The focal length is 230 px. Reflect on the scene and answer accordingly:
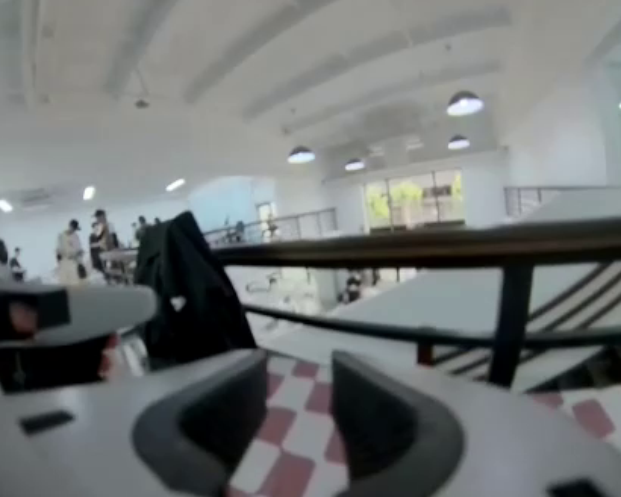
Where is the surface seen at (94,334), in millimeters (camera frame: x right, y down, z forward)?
(-117, 48, 90)

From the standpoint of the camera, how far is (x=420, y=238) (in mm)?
421

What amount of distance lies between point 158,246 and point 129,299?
0.614m

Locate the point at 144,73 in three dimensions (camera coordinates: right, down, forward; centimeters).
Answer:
(-244.7, -263.2, 237.6)

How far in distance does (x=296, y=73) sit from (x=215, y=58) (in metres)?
1.439

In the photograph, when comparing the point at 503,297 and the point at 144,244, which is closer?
the point at 503,297

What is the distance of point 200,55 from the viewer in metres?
2.481

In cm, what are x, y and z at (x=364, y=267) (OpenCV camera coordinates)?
(12.1, 4.3, 50.6)

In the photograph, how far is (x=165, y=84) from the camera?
2.796 metres

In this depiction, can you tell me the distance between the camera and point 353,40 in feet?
8.887

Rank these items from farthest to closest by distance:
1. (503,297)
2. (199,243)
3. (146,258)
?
(146,258) > (199,243) > (503,297)

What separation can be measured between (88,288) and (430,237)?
1.553 feet

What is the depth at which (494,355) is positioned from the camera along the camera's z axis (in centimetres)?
37.1

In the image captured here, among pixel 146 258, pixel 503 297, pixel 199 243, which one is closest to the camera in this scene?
pixel 503 297

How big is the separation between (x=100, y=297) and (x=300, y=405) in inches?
16.58

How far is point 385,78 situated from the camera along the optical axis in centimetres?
357.0

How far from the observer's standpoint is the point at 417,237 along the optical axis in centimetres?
42.6

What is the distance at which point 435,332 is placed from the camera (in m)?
0.456

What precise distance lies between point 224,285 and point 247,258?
0.542 feet

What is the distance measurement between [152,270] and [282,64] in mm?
4029

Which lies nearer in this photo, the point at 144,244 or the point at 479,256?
the point at 479,256

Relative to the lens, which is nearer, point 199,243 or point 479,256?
point 479,256

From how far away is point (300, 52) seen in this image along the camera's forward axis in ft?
9.515
